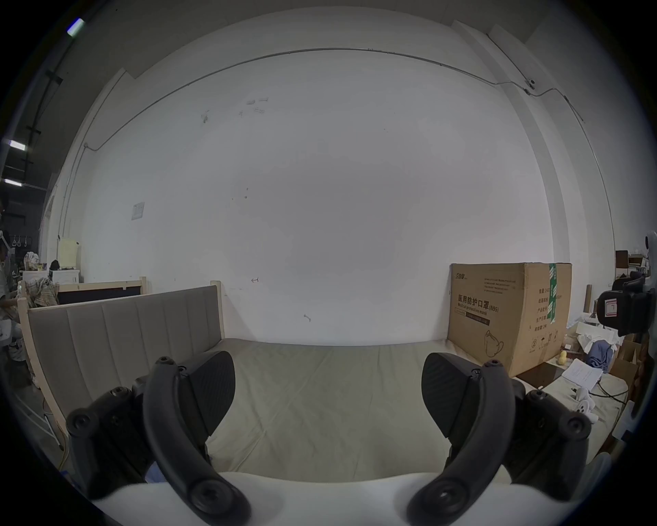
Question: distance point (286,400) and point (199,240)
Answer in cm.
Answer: 118.4cm.

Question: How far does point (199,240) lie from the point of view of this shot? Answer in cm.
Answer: 118.5cm.

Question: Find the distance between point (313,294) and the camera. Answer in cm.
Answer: 114.7cm.

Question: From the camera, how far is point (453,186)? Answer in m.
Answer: 1.106m.

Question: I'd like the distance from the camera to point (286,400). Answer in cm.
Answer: 56.1cm.

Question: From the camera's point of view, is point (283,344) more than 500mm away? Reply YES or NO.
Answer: YES.

